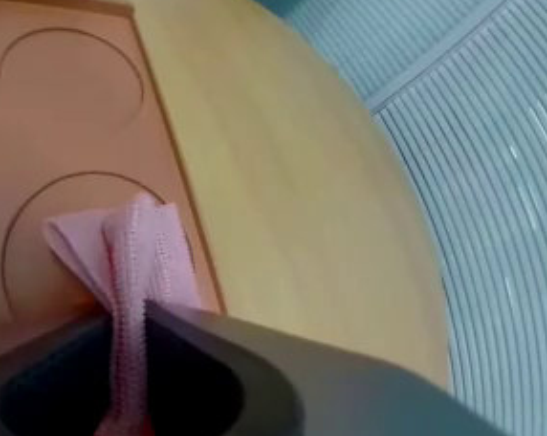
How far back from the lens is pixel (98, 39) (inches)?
5.4 in
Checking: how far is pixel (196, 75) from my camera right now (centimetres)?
30.9 cm
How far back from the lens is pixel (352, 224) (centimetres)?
42.5 cm
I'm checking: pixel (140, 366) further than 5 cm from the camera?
yep
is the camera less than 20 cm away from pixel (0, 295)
yep
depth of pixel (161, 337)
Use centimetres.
9.0 cm
